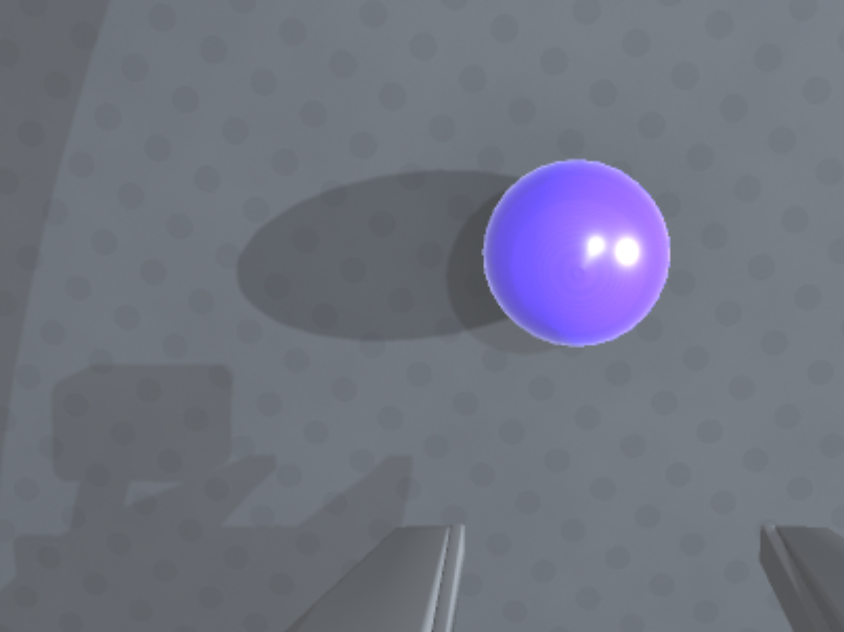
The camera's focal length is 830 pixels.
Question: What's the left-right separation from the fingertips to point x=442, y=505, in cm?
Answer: Left: 4.1 centimeters.

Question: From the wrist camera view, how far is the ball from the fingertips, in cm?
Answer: 12.9 centimeters.

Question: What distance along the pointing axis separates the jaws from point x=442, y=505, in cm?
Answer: 18.5 centimeters.

